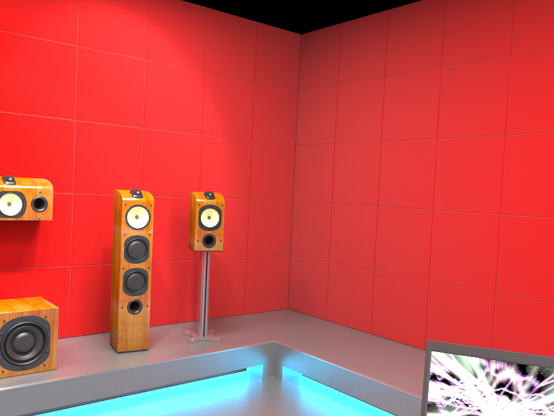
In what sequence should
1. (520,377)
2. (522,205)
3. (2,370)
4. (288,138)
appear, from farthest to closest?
(288,138), (522,205), (2,370), (520,377)

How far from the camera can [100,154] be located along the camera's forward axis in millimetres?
3865

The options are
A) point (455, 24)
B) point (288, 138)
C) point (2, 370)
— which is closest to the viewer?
point (2, 370)

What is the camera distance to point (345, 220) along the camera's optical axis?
14.8 feet

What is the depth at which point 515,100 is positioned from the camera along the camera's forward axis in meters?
3.43

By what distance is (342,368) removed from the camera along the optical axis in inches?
135

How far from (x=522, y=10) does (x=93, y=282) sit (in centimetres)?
334

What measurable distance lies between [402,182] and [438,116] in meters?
0.54

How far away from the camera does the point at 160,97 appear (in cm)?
414

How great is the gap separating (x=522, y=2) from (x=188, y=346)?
3066 mm

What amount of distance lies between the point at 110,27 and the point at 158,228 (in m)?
1.48

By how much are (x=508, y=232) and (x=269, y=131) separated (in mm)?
2196

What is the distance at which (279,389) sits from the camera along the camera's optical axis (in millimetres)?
3692

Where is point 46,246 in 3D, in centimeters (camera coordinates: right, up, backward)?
(-154, -26, -367)

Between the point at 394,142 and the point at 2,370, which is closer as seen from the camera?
the point at 2,370

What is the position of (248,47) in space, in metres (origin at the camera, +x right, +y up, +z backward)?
(-0.24, 1.34, -4.62)

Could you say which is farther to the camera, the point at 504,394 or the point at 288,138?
the point at 288,138

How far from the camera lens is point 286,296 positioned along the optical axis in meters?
5.05

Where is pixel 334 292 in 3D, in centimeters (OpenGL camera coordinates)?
(48, -71, -461)

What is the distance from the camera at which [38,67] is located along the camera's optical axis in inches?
141

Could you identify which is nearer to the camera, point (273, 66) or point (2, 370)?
point (2, 370)

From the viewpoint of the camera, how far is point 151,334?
13.1 feet

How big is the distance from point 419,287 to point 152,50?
8.55 feet
